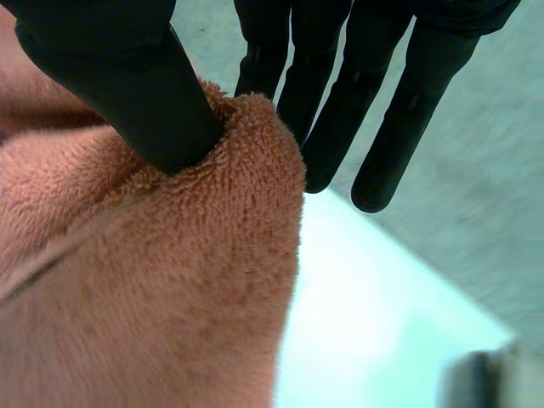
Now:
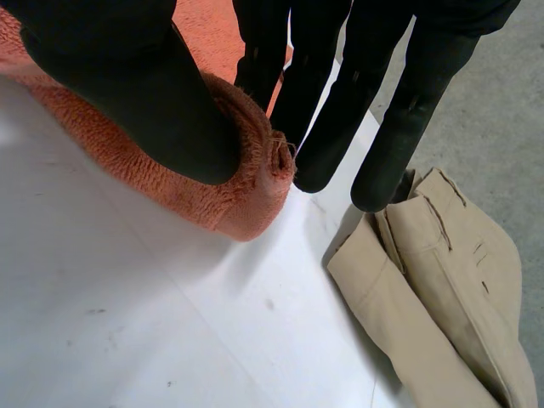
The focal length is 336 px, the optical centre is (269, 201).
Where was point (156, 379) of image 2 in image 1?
out of view
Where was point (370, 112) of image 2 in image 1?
[414, 258]
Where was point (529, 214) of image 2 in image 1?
out of view
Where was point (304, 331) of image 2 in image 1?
out of view
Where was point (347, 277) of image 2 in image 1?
out of view
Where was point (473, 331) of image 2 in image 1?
out of view
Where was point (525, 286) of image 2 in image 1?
out of view
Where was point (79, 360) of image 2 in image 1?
out of view
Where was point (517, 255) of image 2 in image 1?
out of view
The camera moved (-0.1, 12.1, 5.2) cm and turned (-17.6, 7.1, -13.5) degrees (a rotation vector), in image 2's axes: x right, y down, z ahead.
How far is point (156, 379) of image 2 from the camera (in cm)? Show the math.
In image 1: out of view, so can't triangulate
Estimated depth ≈ 12.8 cm
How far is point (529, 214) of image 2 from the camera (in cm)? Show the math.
In image 1: out of view, so can't triangulate
Estimated depth ≈ 57.3 cm
